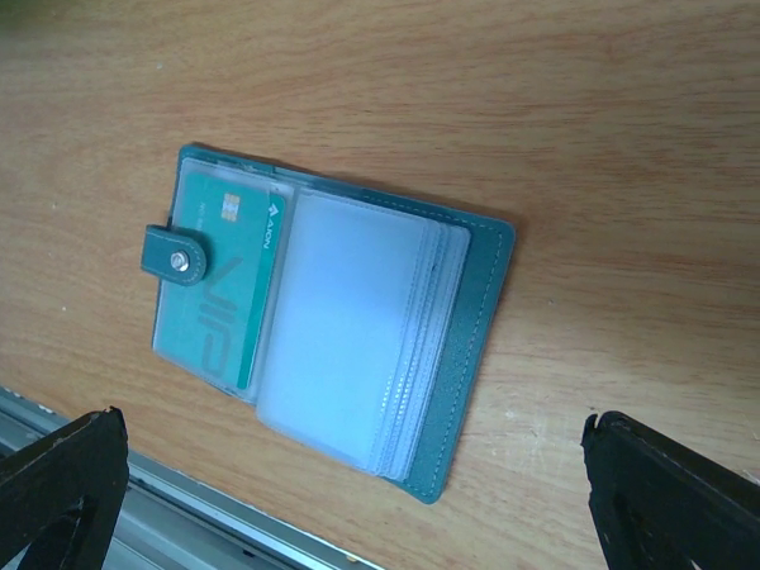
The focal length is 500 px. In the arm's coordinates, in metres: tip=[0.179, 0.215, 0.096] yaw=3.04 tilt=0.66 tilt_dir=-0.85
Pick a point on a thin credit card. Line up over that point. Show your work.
Thin credit card: pixel (209, 335)
Going straight down, the gripper lands at: (476, 360)
Error right in the image ~ -0.117 m
Error up in the image ~ -0.001 m
Image right, in the arm's axes = (cos(yaw), sin(yaw)) = (cos(3.04), sin(3.04)) = (-0.995, 0.101)
Image up, in the arm's axes = (-sin(yaw), cos(yaw)) = (-0.101, -0.995)
Move = error right * image right + error up * image up = -0.117 * (-0.995, 0.101) + (-0.001) * (-0.101, -0.995) = (0.117, -0.011) m
Goal = tip + move = (0.179, 0.215) + (0.117, -0.011) = (0.296, 0.204) m
Length of the move = sqrt(0.117**2 + (-0.011)**2) = 0.118 m
Lined up to begin with (within 0.02 m)? 0.118 >= 0.02, so no
